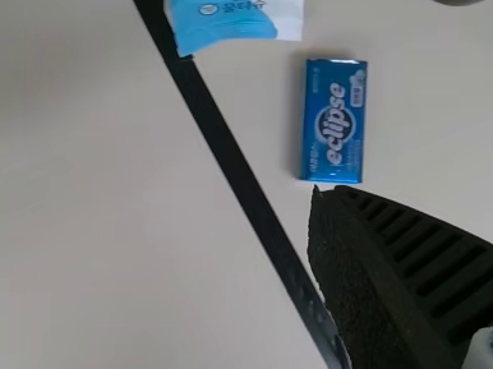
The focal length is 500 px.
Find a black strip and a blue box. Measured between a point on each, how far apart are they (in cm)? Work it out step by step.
Black strip: at (148, 0), depth: about 35.0 cm
Blue box: at (335, 81), depth: about 31.5 cm
Offset across the image: about 13.4 cm
Depth offset = 35.0 - 31.5 = 3.5 cm
Straight-line distance = sqrt(offset across the image^2 + depth offset^2) = sqrt(13.4^2 + 3.5^2) = 13.8 cm
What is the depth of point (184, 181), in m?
0.341
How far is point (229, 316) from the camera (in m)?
0.334
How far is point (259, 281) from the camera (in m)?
0.334
